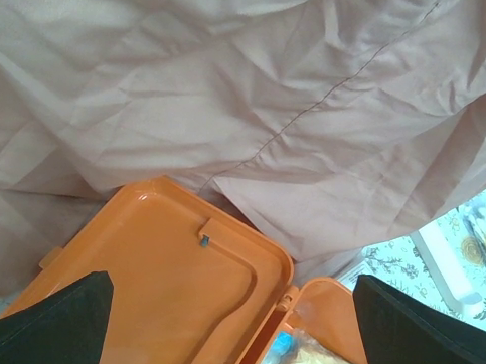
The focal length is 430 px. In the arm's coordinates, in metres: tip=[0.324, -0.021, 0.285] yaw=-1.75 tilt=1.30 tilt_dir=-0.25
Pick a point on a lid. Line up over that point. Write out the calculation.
Lid: pixel (198, 269)
Going straight down, the gripper lands at: (173, 355)
Gap right in the picture ≈ 0.016 m
Gap up in the picture ≈ 0.067 m
Picture right, in the arm's axes = (cos(yaw), sin(yaw)) = (cos(-1.75), sin(-1.75)) = (-0.178, -0.984)
Picture up, in the arm's axes = (-sin(yaw), cos(yaw)) = (0.984, -0.178)
Move = gap right × picture right + gap up × picture up = 0.016 × (-0.178, -0.984) + 0.067 × (0.984, -0.178) = (0.063, -0.028) m
Target = tip + move = (0.324, -0.021) + (0.063, -0.028) = (0.387, -0.049) m
Distance to move = √(0.063² + (-0.028)²) = 0.069 m
Lined up before moving (within 0.02 m)? 0.069 ≥ 0.02, so no
